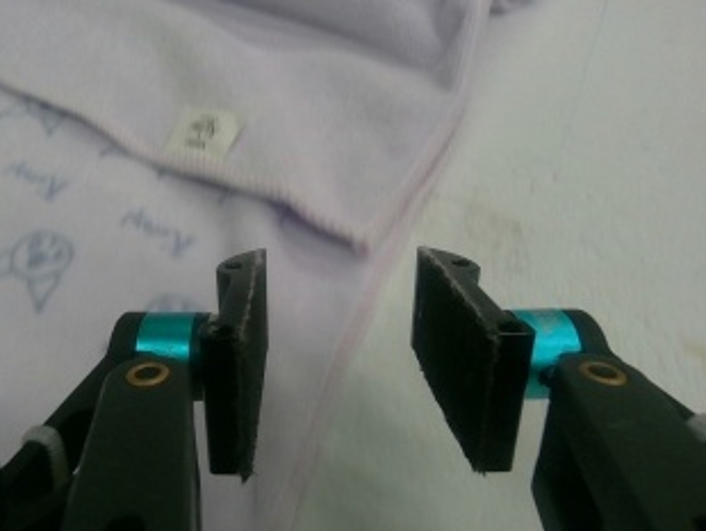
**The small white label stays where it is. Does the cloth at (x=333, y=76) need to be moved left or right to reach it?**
Left.

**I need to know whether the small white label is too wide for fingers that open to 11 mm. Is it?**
Yes.

